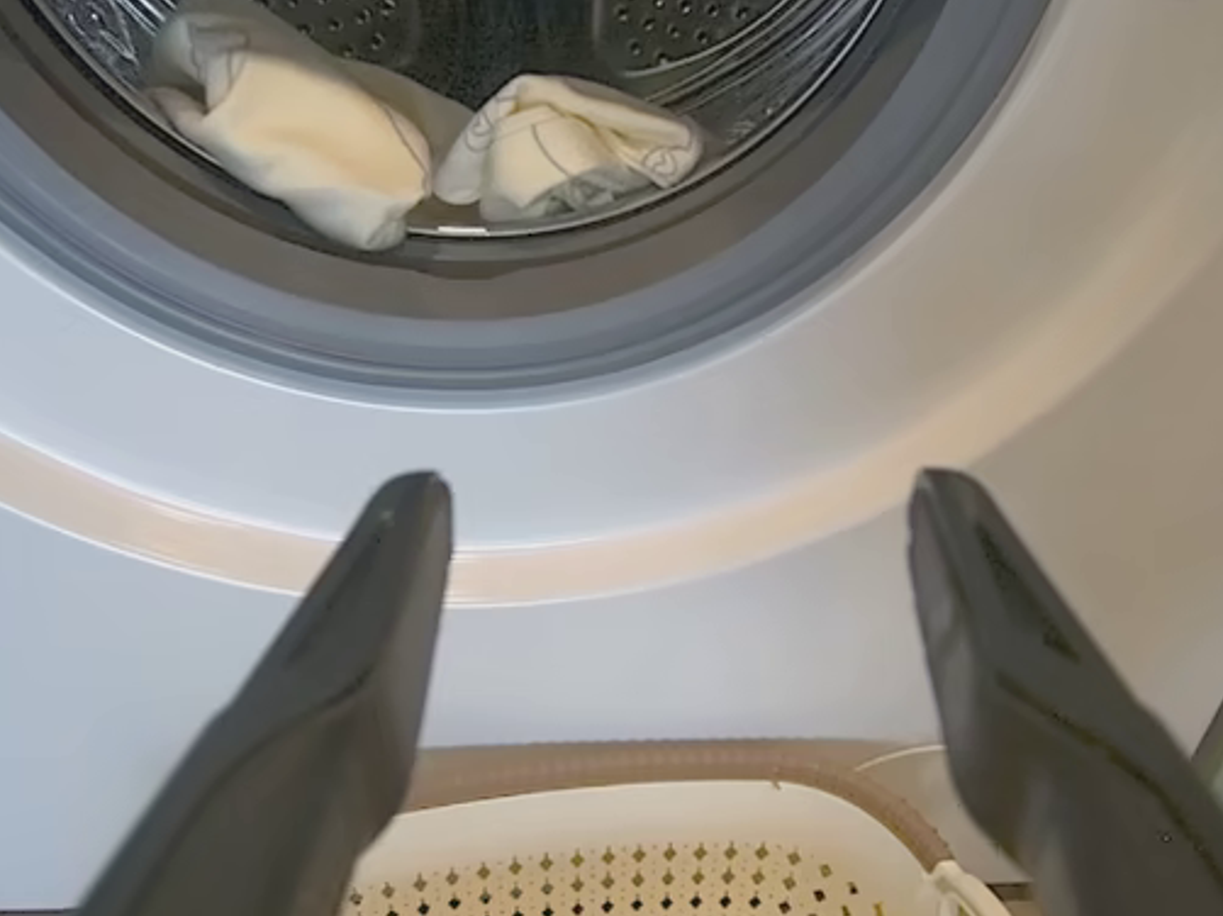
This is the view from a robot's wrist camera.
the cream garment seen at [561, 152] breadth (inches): 1.9
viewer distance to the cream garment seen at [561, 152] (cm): 41.7
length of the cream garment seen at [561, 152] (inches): 3.7
